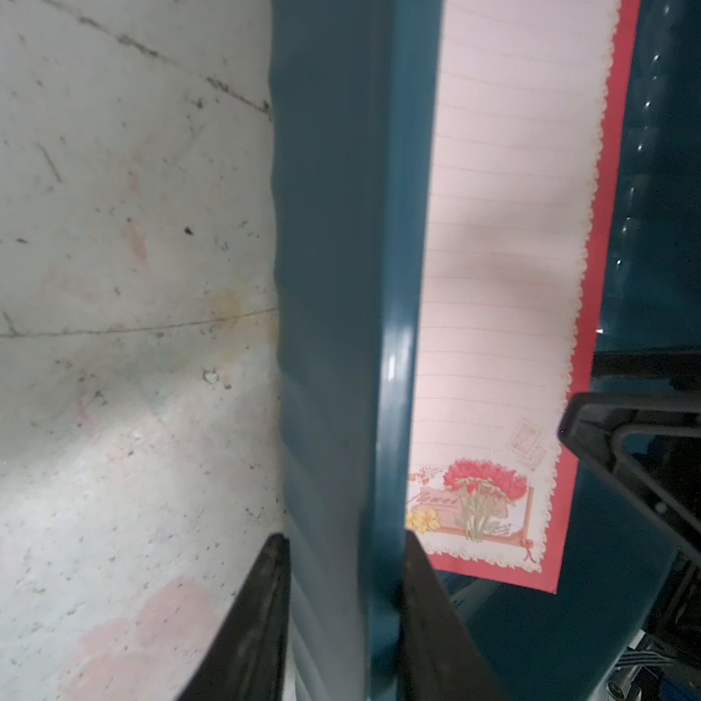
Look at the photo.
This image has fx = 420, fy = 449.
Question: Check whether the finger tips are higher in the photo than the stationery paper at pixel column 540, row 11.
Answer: no

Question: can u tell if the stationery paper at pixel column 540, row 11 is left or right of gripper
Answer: right

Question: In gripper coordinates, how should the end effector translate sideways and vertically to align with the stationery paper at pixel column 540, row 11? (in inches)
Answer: right 2.5, up 4.3

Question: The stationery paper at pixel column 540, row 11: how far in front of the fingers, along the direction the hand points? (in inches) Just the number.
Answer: 4.0

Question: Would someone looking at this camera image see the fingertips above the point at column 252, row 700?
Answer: yes

